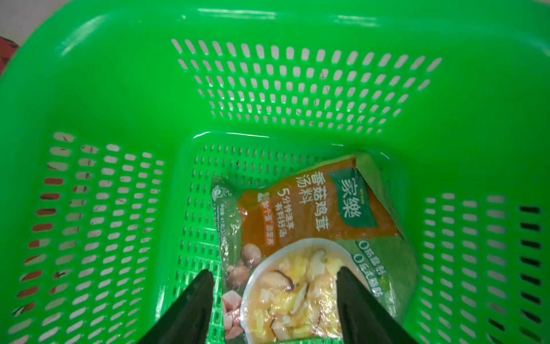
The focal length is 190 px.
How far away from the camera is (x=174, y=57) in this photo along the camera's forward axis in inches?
4.05

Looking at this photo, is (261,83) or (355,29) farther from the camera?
(261,83)

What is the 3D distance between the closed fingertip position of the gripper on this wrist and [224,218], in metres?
0.058

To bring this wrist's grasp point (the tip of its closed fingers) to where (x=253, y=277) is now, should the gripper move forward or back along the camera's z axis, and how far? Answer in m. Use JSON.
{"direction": "forward", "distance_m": 0.043}

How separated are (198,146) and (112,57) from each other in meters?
0.084

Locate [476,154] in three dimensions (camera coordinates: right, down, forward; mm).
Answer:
(110, -7, 103)

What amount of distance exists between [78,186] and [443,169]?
0.719ft

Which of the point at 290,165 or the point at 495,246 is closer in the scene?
the point at 495,246

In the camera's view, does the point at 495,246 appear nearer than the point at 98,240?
Yes

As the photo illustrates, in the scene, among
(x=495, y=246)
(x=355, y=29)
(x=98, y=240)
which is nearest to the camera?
(x=355, y=29)

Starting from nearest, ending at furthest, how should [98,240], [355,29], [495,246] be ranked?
[355,29] → [495,246] → [98,240]

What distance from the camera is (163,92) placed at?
0.398 feet

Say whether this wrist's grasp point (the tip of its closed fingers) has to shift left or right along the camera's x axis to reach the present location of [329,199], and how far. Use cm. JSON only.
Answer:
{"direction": "right", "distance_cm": 4.2}

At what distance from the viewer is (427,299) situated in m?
0.130

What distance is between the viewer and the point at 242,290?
138 millimetres

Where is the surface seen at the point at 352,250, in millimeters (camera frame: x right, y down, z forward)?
(58, 56, 140)

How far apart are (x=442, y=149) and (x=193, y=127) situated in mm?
176

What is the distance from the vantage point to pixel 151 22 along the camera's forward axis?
88 mm

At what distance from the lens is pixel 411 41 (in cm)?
8.0

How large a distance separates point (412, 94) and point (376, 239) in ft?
0.304

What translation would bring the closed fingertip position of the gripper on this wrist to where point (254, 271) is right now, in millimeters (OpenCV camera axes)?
(-13, 18, 43)

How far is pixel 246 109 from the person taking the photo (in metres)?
0.142

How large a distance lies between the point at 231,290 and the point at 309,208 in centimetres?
7.9

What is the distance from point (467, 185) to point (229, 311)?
0.171 meters

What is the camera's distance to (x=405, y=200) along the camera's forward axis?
0.495 ft

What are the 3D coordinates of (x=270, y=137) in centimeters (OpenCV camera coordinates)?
(-0.2, -2.5, 16.7)

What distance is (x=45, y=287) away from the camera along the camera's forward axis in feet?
0.330
